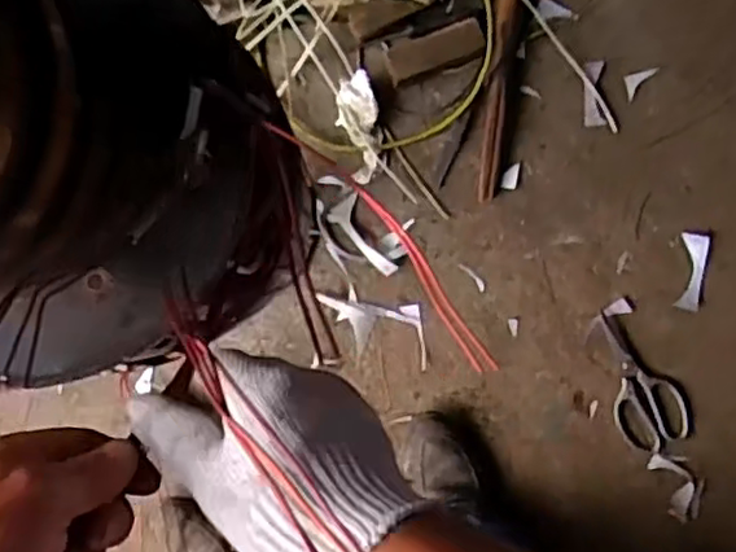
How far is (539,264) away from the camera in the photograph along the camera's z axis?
1.139 m

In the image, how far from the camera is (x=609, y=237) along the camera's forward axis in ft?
3.709

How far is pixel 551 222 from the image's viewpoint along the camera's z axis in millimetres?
1143

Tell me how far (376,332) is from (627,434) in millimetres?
368

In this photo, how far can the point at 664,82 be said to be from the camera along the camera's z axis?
1.147 meters

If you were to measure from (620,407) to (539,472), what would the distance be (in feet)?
0.458

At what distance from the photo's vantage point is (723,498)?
1.165m

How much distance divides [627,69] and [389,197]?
1.235 ft

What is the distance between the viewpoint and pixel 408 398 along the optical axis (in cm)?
112.5

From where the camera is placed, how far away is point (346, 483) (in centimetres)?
34.3

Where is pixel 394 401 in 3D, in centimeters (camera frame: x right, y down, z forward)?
(3.6, 17.0, 112.2)

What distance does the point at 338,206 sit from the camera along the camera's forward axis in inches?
43.80

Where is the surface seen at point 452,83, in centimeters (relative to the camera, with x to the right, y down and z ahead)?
(11.6, -26.3, 112.8)

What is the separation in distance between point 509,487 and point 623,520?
0.525ft

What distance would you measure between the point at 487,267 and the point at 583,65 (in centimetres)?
31.3

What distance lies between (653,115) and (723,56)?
0.482 feet

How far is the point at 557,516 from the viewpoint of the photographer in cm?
111.7

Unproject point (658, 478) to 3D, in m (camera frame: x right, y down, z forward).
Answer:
(0.396, 0.276, 1.130)
